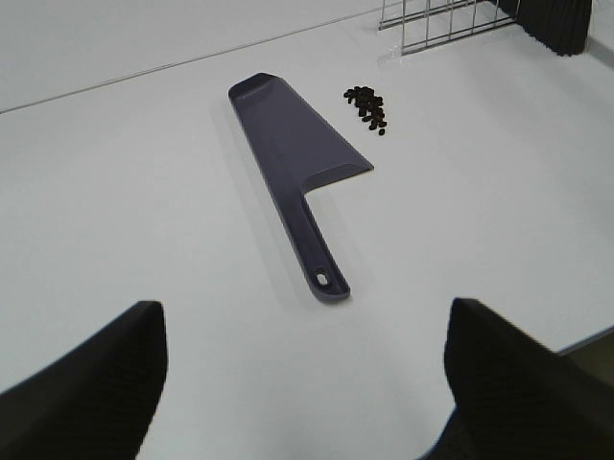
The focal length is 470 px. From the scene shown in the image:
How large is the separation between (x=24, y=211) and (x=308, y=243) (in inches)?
12.47

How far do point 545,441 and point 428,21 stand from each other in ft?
2.38

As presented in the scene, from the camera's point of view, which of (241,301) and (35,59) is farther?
(35,59)

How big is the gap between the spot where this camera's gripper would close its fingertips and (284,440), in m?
0.26

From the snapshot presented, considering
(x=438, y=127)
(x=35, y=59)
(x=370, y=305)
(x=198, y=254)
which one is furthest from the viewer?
(x=35, y=59)

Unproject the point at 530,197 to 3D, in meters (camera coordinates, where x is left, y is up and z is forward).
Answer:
(-0.223, 0.011, 0.473)

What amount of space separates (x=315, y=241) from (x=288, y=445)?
0.588 ft

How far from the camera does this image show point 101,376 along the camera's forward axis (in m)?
0.09

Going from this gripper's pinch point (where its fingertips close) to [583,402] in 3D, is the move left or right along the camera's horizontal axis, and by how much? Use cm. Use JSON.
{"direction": "right", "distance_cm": 4.3}

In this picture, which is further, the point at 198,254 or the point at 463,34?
the point at 463,34

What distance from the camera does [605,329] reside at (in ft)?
1.25

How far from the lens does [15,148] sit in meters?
0.59

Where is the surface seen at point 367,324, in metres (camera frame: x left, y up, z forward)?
(-0.052, -0.097, 0.397)

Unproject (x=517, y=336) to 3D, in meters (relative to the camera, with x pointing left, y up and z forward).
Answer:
(-0.043, -0.026, 0.097)

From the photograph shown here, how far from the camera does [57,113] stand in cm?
63.6

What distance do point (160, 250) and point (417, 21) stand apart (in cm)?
51.5

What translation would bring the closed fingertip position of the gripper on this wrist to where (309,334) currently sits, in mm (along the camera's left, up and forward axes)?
(-4, -73, 274)

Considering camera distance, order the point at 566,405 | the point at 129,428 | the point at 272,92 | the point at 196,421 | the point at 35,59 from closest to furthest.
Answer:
the point at 566,405, the point at 129,428, the point at 196,421, the point at 272,92, the point at 35,59

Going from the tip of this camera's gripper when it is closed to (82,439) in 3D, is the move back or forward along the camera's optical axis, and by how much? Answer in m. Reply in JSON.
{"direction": "back", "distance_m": 0.042}

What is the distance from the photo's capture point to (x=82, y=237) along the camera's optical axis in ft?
1.60

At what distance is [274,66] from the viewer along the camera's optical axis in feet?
2.20

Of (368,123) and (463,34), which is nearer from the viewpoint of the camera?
(368,123)

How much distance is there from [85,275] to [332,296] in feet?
0.78

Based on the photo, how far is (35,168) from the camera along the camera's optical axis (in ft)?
1.86

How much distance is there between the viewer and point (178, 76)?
2.212 feet

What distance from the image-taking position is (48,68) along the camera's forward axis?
71.5cm

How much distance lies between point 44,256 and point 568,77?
0.64 meters
